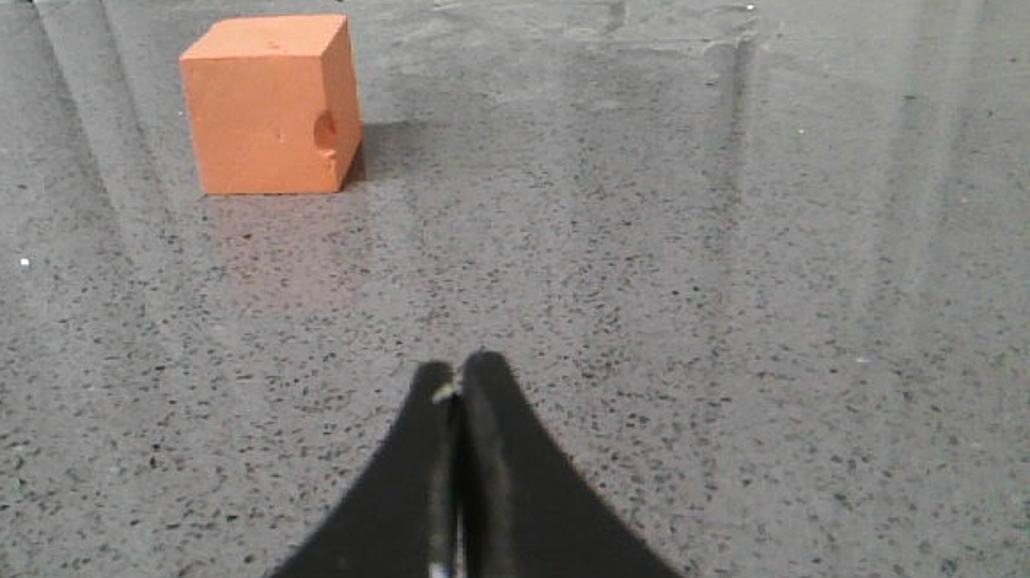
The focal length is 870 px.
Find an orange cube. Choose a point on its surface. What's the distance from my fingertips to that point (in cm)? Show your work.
Where the fingertips would meet: at (479, 424), depth ≈ 11.7 cm
Orange cube: at (272, 103), depth ≈ 36.0 cm
Forward = object depth - fingertip depth = 36.0 - 11.7 = 24.3 cm
Right of the fingertips ≈ -7.9 cm
Down from the fingertips ≈ -6.5 cm
Total distance = √(forward² + right² + down²) = √(24.3² + (-7.9)² + (-6.5)²) = 26.4 cm
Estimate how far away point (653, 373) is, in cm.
25.5
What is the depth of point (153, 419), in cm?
24.9
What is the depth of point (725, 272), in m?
0.30
